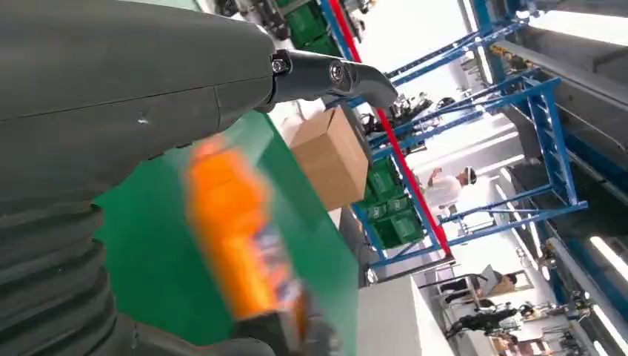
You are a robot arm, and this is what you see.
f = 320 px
When the spot at [224, 308] and the spot at [112, 243] are compared by distance to the camera, the closer is the spot at [112, 243].
Measured from the camera, the spot at [112, 222] is 33.2 centimetres away.
The straight-line distance between the spot at [112, 222] and the spot at [224, 308] is 18.9 centimetres.
